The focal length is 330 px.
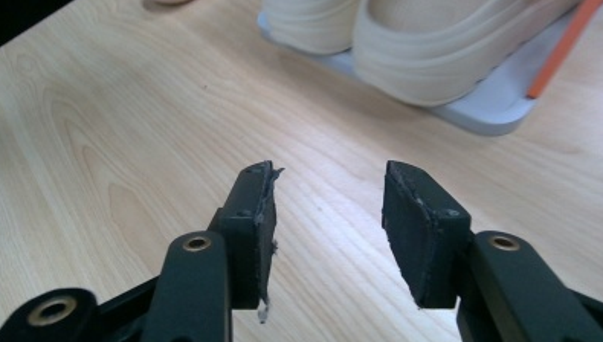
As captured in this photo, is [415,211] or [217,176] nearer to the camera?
[415,211]

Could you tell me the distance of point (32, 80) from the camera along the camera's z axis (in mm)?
362

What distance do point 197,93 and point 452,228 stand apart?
0.267m

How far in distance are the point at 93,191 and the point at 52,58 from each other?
0.721 feet

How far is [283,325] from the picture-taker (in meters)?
0.182

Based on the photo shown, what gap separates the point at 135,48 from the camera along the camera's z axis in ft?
1.154

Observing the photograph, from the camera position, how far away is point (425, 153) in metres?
0.217

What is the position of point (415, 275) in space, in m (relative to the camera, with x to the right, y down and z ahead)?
(0.028, 0.025, 0.080)

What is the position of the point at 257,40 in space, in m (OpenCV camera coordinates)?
(-0.042, -0.124, 0.314)

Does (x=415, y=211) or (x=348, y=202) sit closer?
(x=415, y=211)

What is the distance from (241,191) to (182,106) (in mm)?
230

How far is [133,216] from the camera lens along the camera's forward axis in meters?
0.241

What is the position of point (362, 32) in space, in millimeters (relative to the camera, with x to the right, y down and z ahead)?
(37, -85, 202)

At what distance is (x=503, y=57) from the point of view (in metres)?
0.218

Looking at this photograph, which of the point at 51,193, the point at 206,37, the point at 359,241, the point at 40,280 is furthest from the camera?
the point at 206,37

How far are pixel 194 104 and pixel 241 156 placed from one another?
77 millimetres

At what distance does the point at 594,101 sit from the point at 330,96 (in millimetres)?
173

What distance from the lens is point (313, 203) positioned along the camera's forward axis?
0.216 meters

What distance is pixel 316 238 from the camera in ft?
0.668

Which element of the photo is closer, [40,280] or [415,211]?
[415,211]

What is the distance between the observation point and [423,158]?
0.708 ft

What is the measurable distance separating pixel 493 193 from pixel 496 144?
0.116 feet

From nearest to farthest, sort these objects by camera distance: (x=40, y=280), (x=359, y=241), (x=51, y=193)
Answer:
(x=359, y=241), (x=40, y=280), (x=51, y=193)
